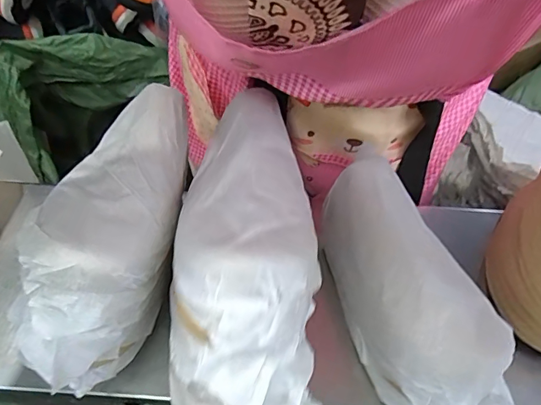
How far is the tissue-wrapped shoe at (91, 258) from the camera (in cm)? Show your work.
Edge pixels: (136, 97), (81, 397)
Physical size across the line of sight ≈ 24.0 cm
Size in pixels = √((136 - 81)² + (397 - 97)²) = 305 px
Focal length ≈ 420 px
Depth = focal length · physical size / size in pixels = 420 · 24.0 / 305 = 33.0 cm
